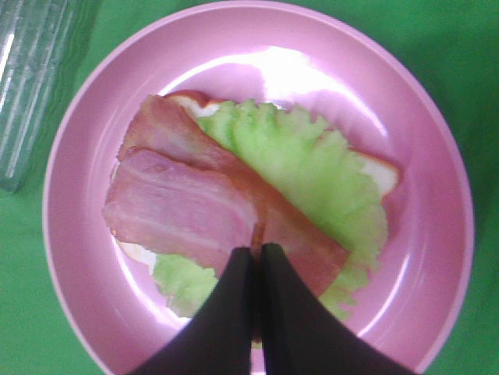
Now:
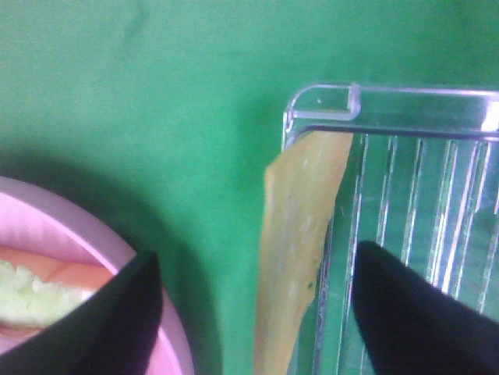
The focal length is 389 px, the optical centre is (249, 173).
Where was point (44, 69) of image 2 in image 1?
out of view
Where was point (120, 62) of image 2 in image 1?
out of view
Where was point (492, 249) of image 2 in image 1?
out of view
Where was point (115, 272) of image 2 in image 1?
on the gripper
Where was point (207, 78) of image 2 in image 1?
out of view
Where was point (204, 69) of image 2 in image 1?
out of view
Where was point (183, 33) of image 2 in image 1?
out of view
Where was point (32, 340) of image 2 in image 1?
on the gripper
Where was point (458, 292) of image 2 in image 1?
out of view
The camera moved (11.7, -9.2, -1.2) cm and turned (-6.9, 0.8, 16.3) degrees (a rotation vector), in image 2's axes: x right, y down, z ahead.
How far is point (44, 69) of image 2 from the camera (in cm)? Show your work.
Same point in image 1: out of view, so can't triangulate
Estimated depth ≈ 18.5 cm
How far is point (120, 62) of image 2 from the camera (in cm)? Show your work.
Same point in image 1: out of view, so can't triangulate
Estimated depth ≈ 17.7 cm
